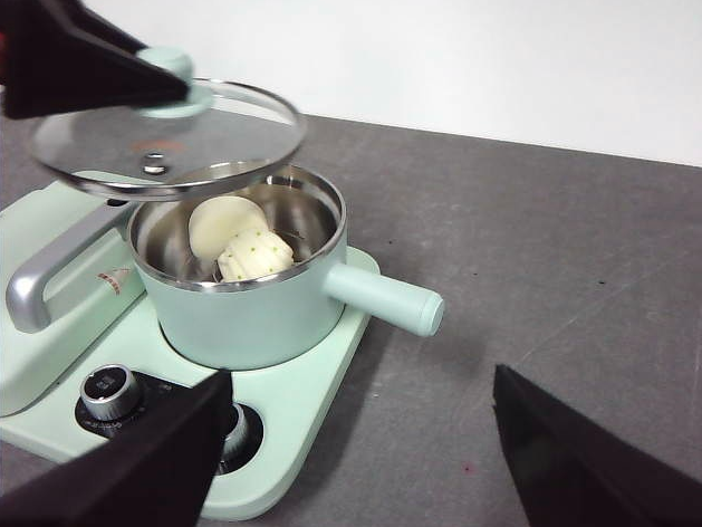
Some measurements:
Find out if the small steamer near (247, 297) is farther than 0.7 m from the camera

no

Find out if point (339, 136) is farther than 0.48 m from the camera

yes

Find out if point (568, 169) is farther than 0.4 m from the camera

yes

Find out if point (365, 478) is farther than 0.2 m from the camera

yes

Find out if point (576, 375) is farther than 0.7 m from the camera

no

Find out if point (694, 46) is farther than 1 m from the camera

no

